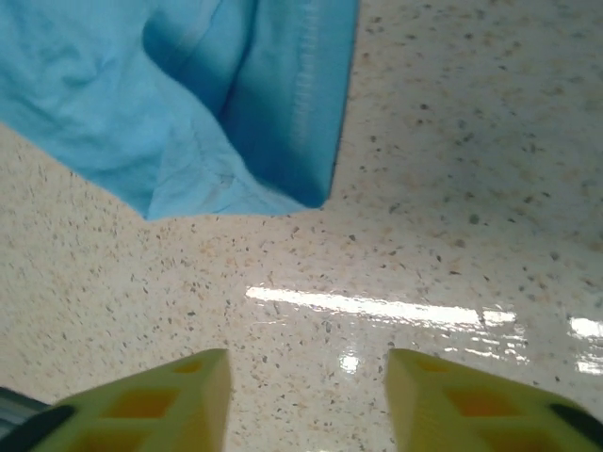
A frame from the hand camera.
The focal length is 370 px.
foreground pick, point 56,304 vs point 162,315: Point 162,315
foreground pick, point 301,365 vs point 170,88: Point 170,88
point 514,210 vs point 122,51 nearer: Point 514,210
point 411,153 distance from lens: 13.7 cm
